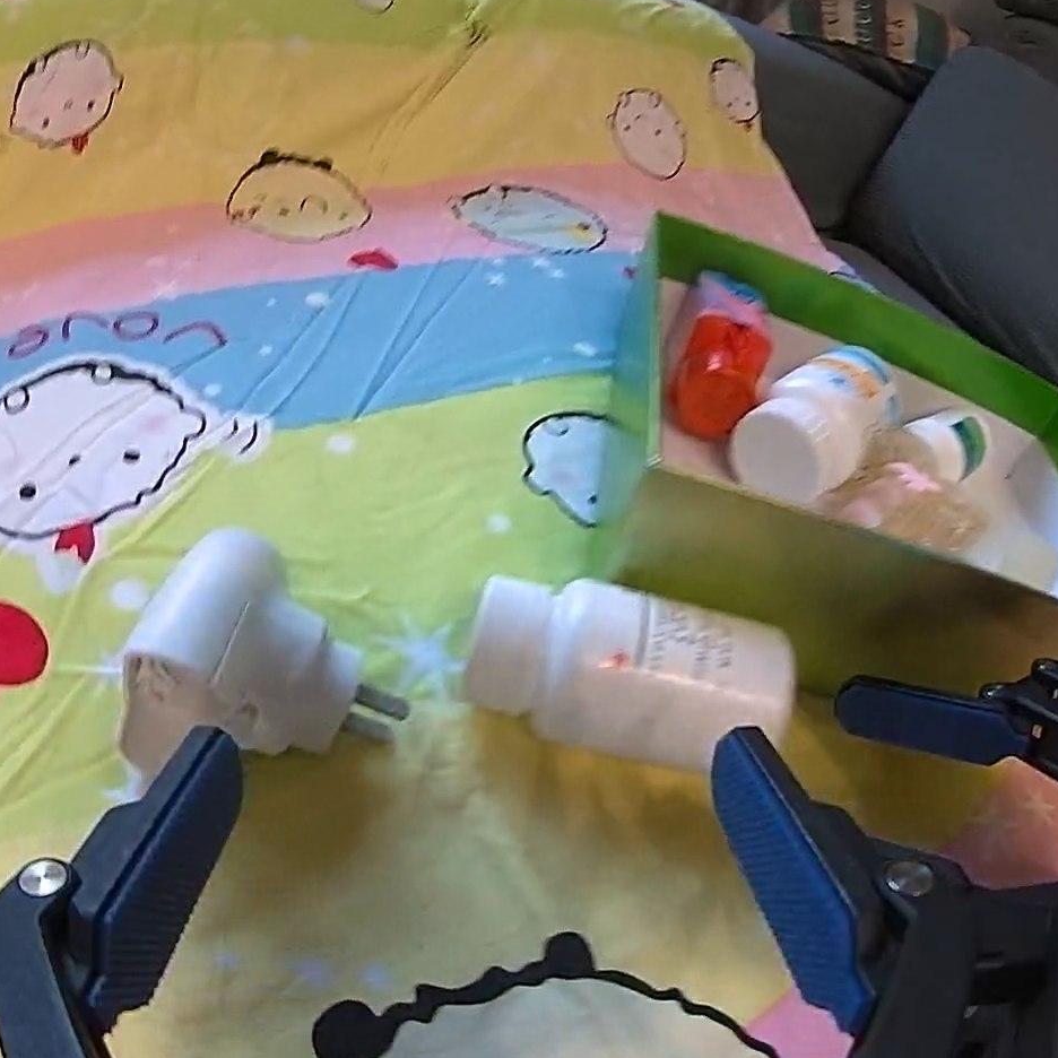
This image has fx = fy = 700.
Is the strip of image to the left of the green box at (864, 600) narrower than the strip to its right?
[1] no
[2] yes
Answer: [1]
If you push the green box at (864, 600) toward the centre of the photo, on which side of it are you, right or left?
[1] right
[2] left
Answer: [1]
